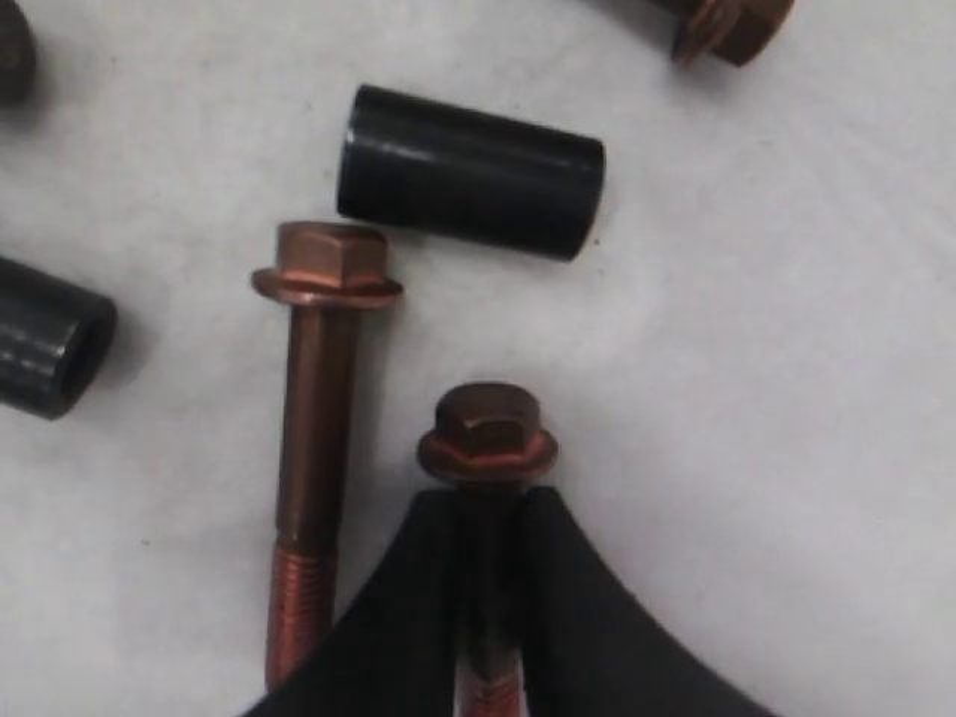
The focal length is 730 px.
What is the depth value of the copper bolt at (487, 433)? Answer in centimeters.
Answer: 9.8 centimeters
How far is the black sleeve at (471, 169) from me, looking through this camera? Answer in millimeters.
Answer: 91 millimeters
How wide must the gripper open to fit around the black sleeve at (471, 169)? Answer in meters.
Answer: 0.016 meters
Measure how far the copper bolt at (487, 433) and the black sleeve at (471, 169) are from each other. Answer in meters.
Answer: 0.035 meters
